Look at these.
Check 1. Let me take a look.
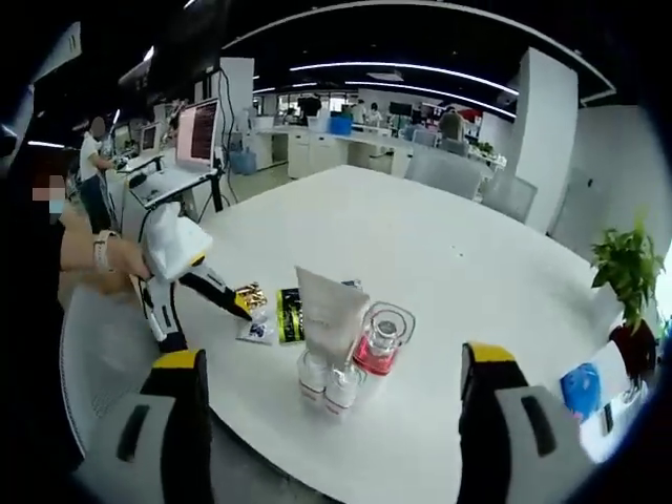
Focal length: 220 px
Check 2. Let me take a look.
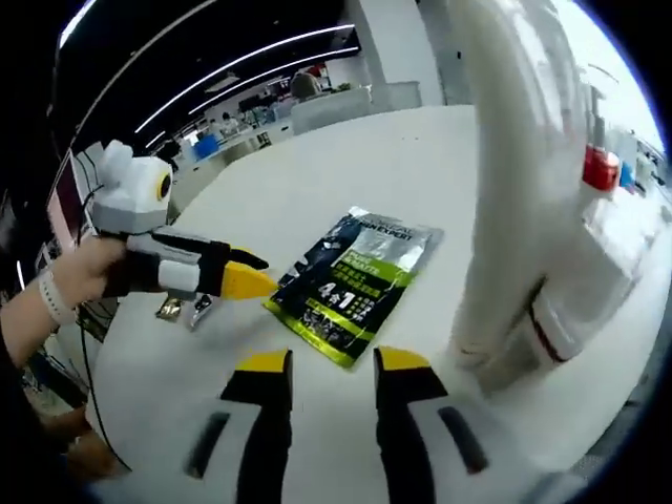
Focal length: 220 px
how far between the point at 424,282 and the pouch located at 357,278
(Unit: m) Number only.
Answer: 0.06
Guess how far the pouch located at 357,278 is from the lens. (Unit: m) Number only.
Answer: 0.19
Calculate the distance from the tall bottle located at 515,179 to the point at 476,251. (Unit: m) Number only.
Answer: 0.03
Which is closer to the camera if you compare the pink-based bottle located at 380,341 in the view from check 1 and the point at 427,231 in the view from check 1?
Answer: pink-based bottle located at 380,341 in the view from check 1
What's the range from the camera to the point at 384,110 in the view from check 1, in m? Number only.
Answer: 4.58
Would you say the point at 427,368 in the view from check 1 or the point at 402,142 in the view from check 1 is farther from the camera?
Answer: point at 402,142 in the view from check 1
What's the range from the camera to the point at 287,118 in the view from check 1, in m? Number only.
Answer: 3.71
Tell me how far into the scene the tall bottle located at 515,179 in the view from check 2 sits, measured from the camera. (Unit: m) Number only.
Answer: 0.03
